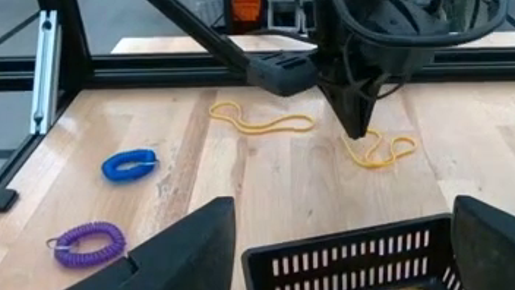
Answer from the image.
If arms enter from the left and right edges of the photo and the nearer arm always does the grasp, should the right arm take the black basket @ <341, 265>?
yes

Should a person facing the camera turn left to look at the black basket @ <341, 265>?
yes

